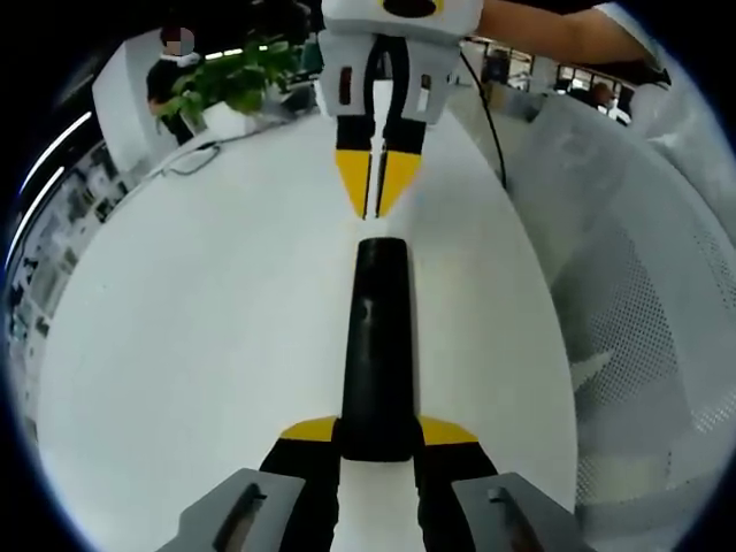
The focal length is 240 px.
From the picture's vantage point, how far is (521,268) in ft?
0.586

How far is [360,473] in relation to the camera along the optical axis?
0.355 feet

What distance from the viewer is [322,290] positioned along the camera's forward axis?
17.6cm

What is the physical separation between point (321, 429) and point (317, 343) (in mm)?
71

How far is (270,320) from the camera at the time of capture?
16.4cm

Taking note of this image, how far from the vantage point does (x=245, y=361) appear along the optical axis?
146 mm

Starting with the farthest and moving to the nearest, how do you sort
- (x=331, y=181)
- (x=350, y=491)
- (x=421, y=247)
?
(x=331, y=181) → (x=421, y=247) → (x=350, y=491)

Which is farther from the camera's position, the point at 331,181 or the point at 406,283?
the point at 331,181

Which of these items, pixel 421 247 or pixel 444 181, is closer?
pixel 421 247

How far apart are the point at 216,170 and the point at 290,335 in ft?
1.372

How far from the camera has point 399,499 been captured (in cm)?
9.8

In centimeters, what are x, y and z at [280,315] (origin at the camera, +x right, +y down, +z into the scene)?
(-7.2, 1.4, 16.6)

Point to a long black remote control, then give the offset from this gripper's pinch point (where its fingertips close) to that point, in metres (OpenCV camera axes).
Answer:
(376, 345), offset (0.001, -0.022, 0.012)

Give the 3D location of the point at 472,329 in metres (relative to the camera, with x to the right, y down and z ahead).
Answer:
(0.061, 0.022, 0.152)

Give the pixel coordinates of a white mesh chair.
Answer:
(644, 322)

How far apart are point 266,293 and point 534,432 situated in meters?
0.215

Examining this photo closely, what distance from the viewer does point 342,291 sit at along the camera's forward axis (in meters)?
0.175

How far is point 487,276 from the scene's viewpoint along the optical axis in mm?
175

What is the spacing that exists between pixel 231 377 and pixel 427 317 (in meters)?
0.142
